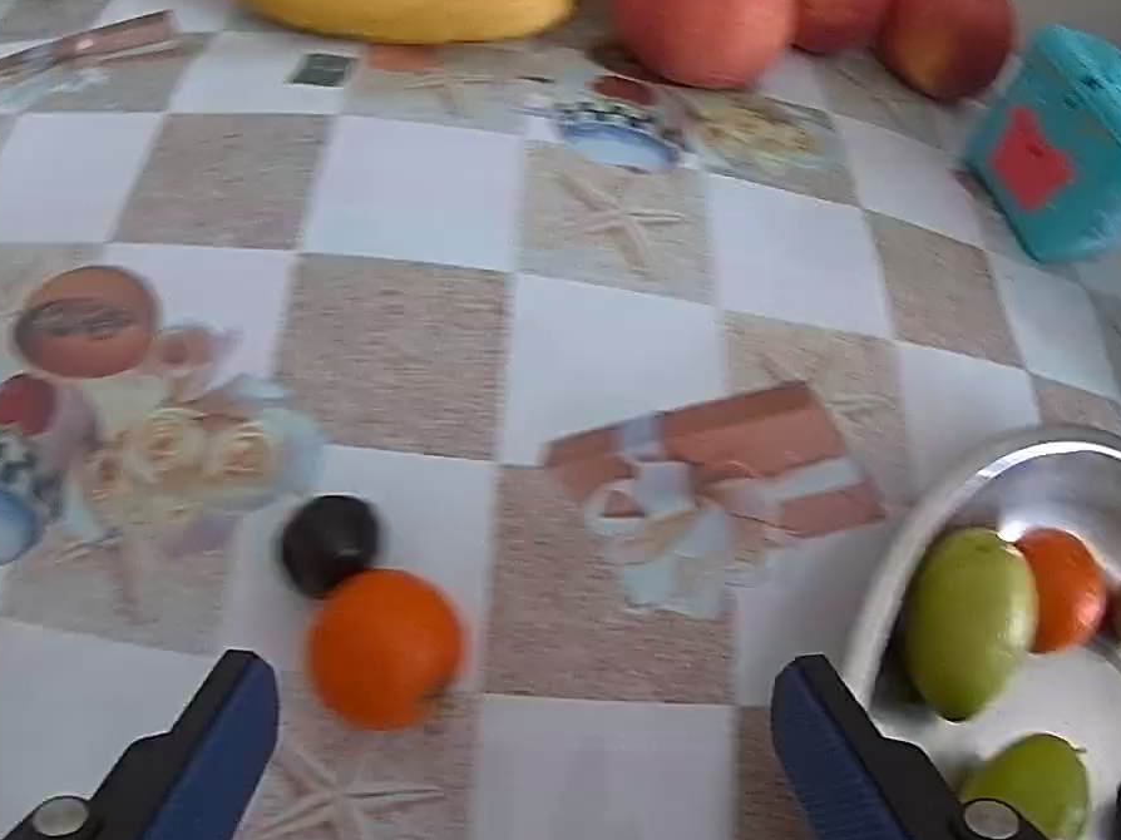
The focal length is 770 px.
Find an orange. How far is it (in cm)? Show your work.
Location: (381, 633)
Edges: (338, 715), (427, 582)
Size in the image = √((427 − 338)² + (715 − 582)²) = 160 px
True size ≈ 3.5 cm
Depth = focal length × true size ÷ size in the image = 770 × 3.5 ÷ 160 = 16.8 cm
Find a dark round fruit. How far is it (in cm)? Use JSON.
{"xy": [332, 532], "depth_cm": 17.2}
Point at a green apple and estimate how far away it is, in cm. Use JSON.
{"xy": [967, 617], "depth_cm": 16.9}
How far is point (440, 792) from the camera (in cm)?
17.2
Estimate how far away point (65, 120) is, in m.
0.241
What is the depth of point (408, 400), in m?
0.212
